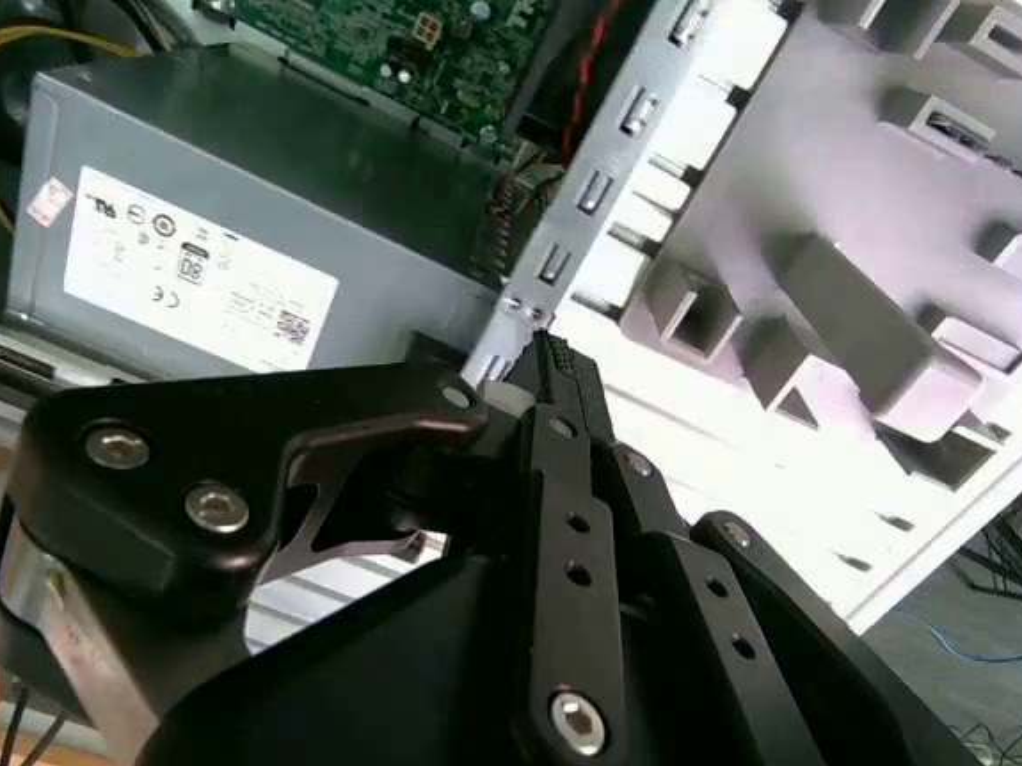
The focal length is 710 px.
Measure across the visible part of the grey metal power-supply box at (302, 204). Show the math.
Real size ~ 16.4 cm
Edge pixels: (18, 223), (488, 193)
Size in the image = sqrt((488 - 18)**2 + (223 - 193)**2) = 471 px
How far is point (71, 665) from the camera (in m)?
0.077
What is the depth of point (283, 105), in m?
0.265
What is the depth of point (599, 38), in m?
0.170
